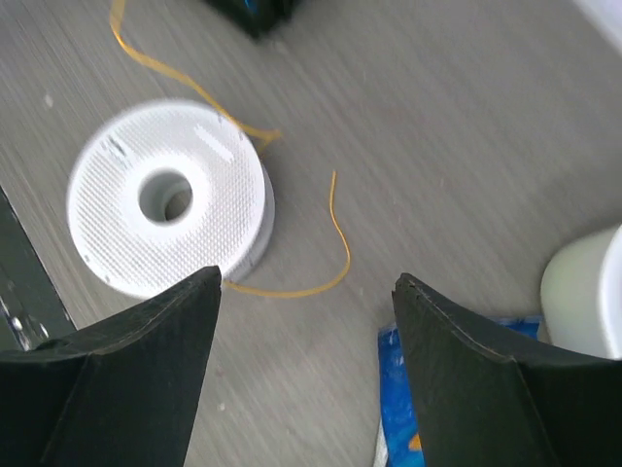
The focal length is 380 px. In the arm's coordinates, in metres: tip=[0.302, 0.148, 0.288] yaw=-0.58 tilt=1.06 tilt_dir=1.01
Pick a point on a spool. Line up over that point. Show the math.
Spool: pixel (165, 151)
Going straight down, the gripper lands at: (317, 296)
Gap right in the image ≈ -0.151 m
Gap up in the image ≈ 0.140 m
Image right, in the arm's axes = (cos(yaw), sin(yaw)) = (cos(-0.58), sin(-0.58)) = (0.836, -0.548)
Image up, in the arm's axes = (-sin(yaw), cos(yaw)) = (0.548, 0.836)
Move = gap right × image right + gap up × image up = -0.151 × (0.836, -0.548) + 0.140 × (0.548, 0.836) = (-0.050, 0.200) m
Target = tip + move = (0.302, 0.148) + (-0.050, 0.200) = (0.252, 0.348) m
Length of the move = √((-0.050)² + 0.200²) = 0.206 m
Lined up to begin with (within 0.02 m)? 0.206 ≥ 0.02, so no
